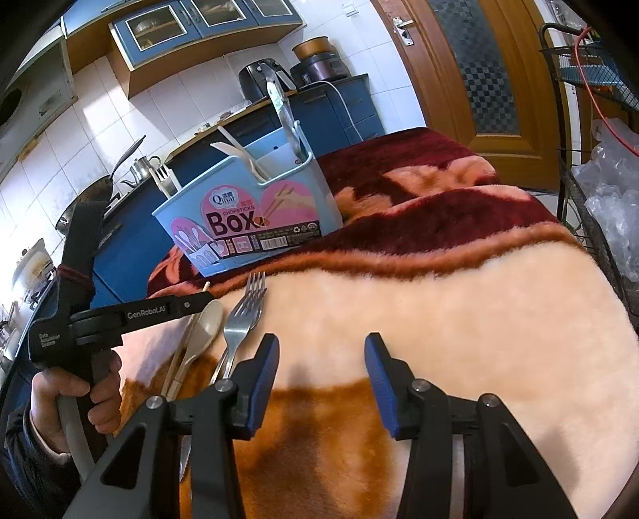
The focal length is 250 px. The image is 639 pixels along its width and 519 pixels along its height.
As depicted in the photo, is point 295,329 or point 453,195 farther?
point 453,195

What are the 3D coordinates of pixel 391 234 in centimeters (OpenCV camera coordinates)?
(5.6, -3.4, 18.5)

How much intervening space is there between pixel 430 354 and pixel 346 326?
2.08 inches

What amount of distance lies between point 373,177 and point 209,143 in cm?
68.4

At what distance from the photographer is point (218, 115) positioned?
108.4cm

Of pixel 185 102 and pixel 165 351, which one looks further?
pixel 185 102

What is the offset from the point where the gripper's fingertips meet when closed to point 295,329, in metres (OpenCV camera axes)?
(-0.017, -0.002, 0.029)

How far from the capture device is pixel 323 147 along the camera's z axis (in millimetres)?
1039

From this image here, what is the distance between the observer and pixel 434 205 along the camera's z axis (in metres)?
0.184

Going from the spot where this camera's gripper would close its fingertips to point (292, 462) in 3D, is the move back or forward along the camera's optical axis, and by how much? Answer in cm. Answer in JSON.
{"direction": "back", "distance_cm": 3.7}

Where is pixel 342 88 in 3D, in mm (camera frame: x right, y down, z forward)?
(118, -1004, 1016)

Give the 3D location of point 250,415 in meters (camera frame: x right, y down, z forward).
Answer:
(-0.023, 0.045, 0.068)

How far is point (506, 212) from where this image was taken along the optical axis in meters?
0.145

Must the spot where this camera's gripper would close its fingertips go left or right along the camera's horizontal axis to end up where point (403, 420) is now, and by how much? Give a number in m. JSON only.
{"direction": "right", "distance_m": 0.025}

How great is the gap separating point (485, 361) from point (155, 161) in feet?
4.412

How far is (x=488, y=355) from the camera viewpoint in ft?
0.300

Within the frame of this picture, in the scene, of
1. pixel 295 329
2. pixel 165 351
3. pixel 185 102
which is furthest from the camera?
pixel 185 102

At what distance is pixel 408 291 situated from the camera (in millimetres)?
140

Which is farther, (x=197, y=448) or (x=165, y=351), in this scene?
(x=165, y=351)

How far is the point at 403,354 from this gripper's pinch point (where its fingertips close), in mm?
44

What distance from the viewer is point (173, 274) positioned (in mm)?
364

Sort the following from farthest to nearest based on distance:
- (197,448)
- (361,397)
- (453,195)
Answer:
(453,195)
(361,397)
(197,448)

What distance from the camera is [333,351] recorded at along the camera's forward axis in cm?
13.4

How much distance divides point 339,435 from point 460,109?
139.8 centimetres

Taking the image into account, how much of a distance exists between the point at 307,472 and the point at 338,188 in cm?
30.0

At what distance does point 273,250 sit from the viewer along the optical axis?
0.244 m

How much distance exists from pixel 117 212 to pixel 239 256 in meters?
0.626
